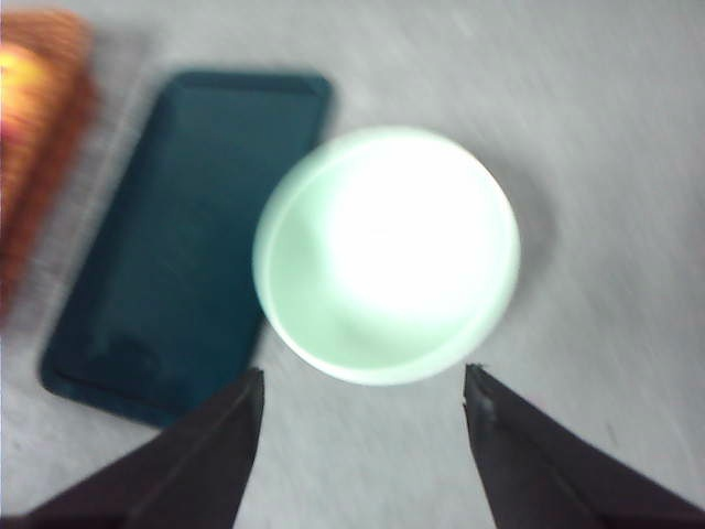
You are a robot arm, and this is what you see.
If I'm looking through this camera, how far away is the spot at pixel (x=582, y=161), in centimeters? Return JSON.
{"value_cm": 29.2}
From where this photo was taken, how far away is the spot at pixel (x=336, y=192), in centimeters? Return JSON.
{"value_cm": 31.0}
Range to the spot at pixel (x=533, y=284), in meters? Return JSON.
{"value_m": 0.281}
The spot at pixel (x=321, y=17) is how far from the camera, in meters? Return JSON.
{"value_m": 0.379}
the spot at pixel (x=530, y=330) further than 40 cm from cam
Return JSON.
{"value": false}
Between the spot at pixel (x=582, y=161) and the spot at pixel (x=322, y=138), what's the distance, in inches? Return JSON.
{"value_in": 6.6}
